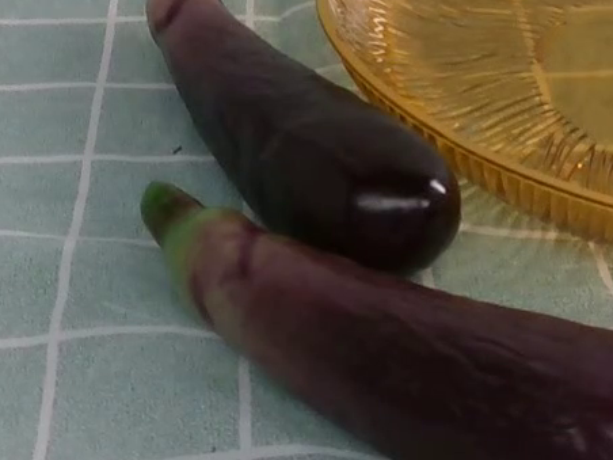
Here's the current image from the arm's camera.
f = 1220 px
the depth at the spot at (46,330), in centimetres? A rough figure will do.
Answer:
30 centimetres
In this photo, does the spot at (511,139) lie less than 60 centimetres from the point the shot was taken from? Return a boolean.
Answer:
true
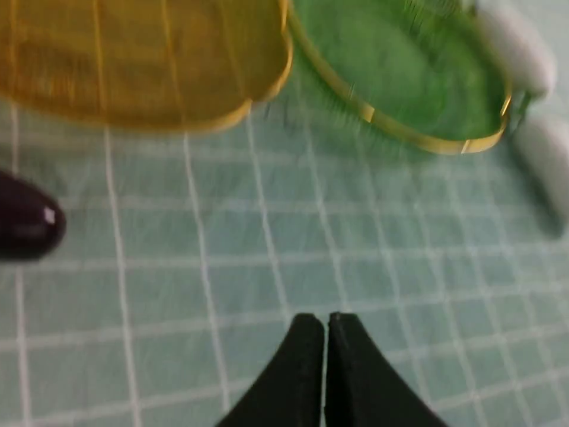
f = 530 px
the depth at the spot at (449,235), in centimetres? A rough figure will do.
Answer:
44 centimetres
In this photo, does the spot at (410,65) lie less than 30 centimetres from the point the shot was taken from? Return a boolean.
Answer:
false
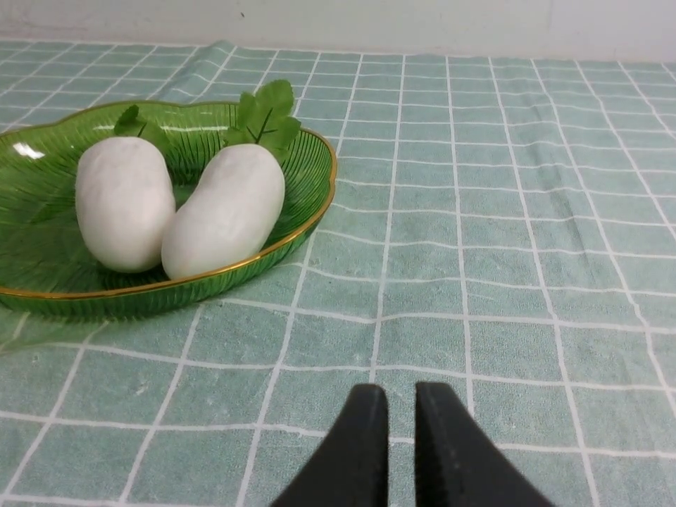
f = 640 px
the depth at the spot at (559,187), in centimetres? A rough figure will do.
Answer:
47 centimetres
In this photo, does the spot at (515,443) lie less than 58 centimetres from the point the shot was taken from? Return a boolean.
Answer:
true
